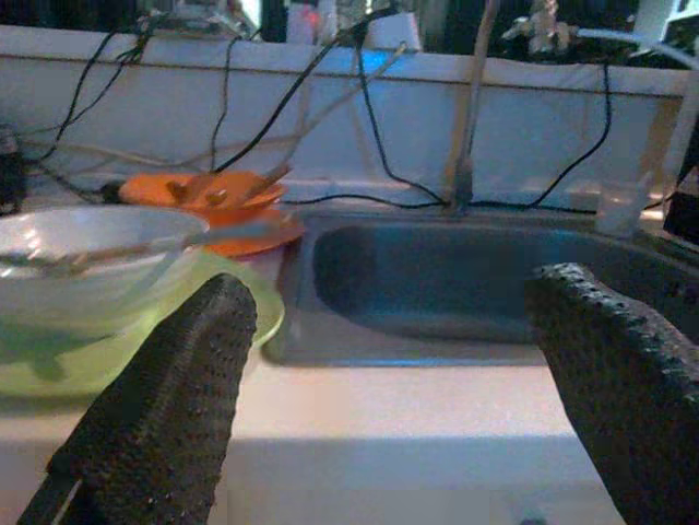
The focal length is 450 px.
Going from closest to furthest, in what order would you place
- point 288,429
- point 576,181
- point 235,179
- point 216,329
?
point 216,329 < point 288,429 < point 235,179 < point 576,181

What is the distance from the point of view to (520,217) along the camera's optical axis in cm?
71.8

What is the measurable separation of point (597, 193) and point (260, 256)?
1.961 feet

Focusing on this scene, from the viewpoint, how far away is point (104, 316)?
279 mm

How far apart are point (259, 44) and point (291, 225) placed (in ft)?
0.912

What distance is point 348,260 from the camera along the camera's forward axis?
63.3 centimetres

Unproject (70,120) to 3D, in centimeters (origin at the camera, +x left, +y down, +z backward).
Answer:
(42.2, -21.1, -65.2)

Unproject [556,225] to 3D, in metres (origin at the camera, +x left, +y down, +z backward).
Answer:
(-0.316, -0.058, -0.689)

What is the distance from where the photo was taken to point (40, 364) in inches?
10.33

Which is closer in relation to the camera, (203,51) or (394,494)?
(394,494)

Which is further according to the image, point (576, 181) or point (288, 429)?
point (576, 181)

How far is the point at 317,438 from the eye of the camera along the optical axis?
0.241 m

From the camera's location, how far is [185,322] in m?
0.077

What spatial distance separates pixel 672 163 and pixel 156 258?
32.07 inches

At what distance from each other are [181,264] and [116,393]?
24.8 centimetres

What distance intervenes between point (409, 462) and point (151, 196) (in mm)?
450

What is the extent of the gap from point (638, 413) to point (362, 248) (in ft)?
1.910

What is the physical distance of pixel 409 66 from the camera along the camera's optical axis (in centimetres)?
64.6

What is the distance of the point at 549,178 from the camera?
0.754 m

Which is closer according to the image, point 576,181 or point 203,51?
point 203,51

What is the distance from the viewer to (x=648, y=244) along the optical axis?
0.626 meters

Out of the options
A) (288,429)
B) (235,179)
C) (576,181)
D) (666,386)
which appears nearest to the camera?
(666,386)

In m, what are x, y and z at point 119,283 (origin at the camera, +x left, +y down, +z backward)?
(0.141, 0.013, -0.265)
